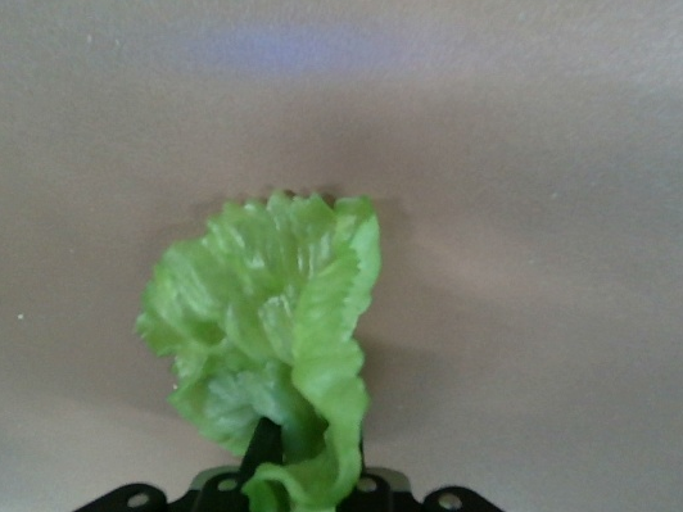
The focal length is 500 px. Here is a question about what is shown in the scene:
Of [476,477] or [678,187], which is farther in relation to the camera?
[476,477]

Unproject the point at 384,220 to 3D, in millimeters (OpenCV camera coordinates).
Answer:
(11, -9, 130)

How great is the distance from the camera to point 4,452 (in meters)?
0.192

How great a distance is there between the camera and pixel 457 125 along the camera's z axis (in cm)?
11.9

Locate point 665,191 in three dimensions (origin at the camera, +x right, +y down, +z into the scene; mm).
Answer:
(78, -15, 118)

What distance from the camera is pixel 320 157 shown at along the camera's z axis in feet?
0.414

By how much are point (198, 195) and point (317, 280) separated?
41 millimetres

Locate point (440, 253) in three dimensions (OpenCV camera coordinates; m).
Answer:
(0.026, -0.001, 0.132)

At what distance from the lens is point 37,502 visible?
7.94 inches

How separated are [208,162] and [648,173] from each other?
0.109 metres

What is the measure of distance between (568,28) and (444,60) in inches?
1.05

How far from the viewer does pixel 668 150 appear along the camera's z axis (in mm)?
115

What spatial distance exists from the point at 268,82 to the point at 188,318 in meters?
0.065

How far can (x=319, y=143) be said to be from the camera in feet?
0.410

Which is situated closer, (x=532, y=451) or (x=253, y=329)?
(x=253, y=329)

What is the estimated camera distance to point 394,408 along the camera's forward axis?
0.508 ft

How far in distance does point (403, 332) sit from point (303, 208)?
1.85 inches

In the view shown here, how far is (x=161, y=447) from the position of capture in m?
0.177

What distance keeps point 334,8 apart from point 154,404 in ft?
0.447

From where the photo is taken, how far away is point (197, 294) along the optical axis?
5.21 inches

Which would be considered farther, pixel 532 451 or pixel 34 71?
pixel 532 451
